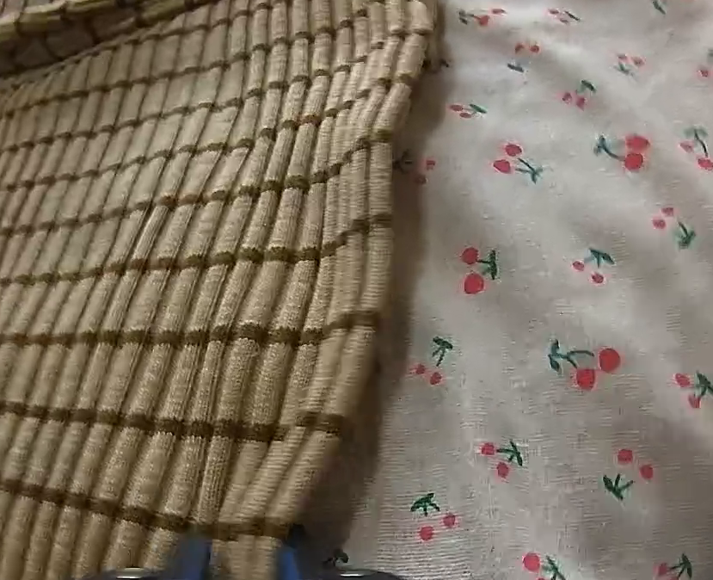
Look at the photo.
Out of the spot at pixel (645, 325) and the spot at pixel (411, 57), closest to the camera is the spot at pixel (645, 325).
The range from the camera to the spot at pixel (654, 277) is 0.168 metres.
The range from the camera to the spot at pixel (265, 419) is 0.166 metres.
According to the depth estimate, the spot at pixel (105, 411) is 0.184 metres from the camera.
